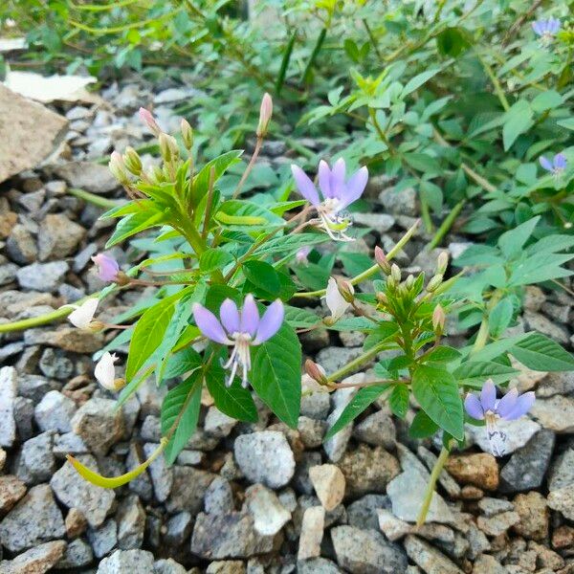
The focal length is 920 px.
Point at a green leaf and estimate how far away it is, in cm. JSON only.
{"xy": [279, 374], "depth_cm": 19.7}
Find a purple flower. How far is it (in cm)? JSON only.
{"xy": [239, 330], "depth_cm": 18.7}
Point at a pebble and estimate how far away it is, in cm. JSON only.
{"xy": [228, 537], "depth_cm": 21.9}
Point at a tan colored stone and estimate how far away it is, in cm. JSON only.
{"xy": [474, 470], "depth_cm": 23.4}
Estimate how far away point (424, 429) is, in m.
0.21
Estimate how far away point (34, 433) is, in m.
0.24
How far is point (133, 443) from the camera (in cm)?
24.0
